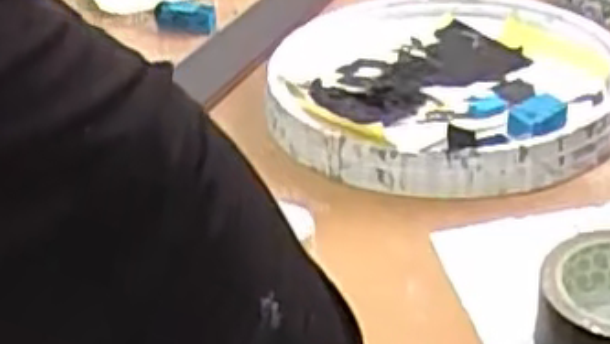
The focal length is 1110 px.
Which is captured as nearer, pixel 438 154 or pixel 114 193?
pixel 114 193

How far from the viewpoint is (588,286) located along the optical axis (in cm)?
67.7

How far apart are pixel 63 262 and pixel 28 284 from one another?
0.011 m

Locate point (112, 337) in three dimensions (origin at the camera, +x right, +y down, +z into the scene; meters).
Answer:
(-0.053, 0.046, 0.305)

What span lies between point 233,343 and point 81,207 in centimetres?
6.0

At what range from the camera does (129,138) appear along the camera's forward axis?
299 mm

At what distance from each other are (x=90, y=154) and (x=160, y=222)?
2.6cm

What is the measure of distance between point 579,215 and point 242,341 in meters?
0.465

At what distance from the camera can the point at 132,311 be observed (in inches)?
11.94

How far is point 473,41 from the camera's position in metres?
0.902

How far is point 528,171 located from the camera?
777 millimetres

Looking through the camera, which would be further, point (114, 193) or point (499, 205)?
point (499, 205)

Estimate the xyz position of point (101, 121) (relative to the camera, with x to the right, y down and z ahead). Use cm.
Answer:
(-5.5, -1.4, 29.7)

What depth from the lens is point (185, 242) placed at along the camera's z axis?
302 mm

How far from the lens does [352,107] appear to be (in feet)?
2.845

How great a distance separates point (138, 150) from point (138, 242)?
2.5 centimetres

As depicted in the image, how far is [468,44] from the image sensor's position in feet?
2.936

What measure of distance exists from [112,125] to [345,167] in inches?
19.81

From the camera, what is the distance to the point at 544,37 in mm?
871

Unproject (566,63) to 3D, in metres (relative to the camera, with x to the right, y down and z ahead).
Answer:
(0.196, -0.082, 0.836)
